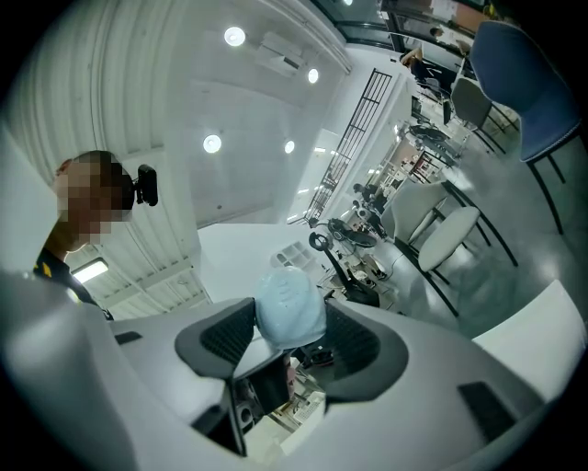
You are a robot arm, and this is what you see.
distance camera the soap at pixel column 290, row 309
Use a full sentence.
Relative to the camera, the soap at pixel column 290, row 309 sits at a depth of 0.09 m.

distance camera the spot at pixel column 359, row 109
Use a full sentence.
Relative to the camera, the spot at pixel column 359, row 109 sits at a depth of 3.64 m.

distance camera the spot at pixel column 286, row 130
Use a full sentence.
Relative to the camera, the spot at pixel column 286, row 130 sits at a depth of 4.68 m.

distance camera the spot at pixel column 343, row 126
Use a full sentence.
Relative to the camera, the spot at pixel column 343, row 126 sits at a depth of 4.38 m.

